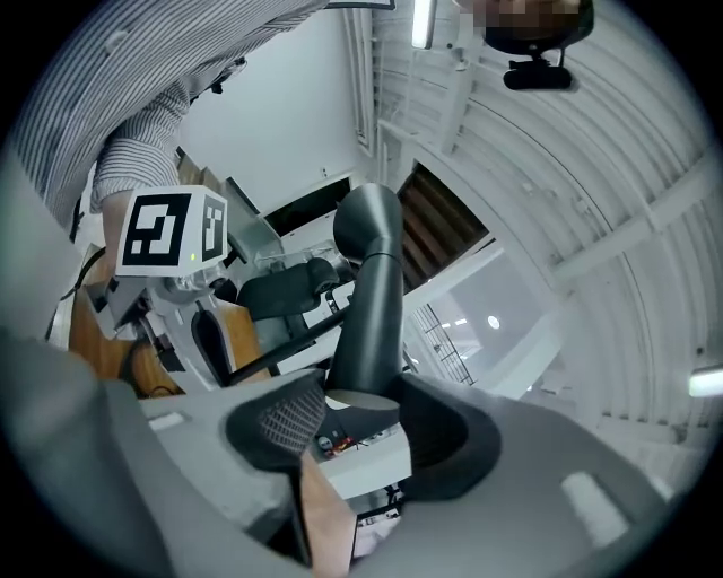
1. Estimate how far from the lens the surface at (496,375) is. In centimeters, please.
Around 95.6 cm.
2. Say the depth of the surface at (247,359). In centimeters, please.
Around 52.6 cm.
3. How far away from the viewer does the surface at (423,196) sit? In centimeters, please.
Around 213.6 cm.
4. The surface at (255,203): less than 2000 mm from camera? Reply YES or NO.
NO.
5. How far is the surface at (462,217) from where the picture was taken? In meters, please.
Around 1.709 m.
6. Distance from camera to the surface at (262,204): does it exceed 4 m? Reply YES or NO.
NO.
